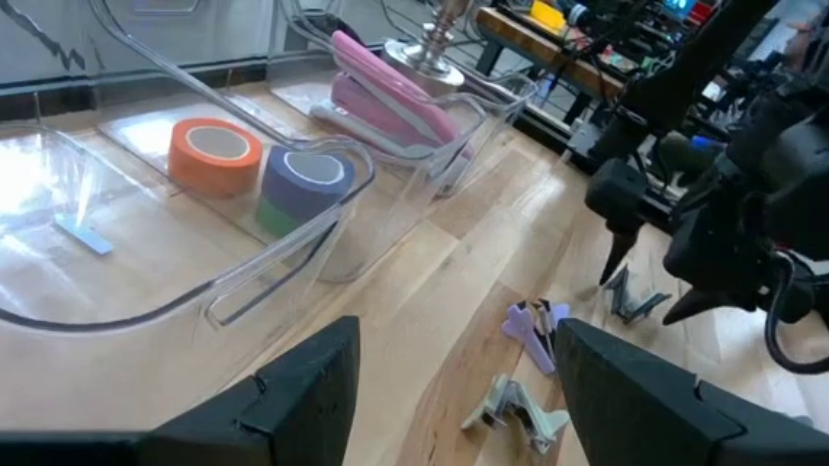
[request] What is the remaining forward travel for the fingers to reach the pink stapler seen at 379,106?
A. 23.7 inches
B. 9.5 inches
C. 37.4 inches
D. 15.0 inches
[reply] D
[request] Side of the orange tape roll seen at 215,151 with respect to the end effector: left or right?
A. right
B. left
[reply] B
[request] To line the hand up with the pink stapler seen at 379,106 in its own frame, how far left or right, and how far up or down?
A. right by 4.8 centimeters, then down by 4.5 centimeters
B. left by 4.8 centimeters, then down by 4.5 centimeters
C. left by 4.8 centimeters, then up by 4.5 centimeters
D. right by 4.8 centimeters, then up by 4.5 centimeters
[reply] C
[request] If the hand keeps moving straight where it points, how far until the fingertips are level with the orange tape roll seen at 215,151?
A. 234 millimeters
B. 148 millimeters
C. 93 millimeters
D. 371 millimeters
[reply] A
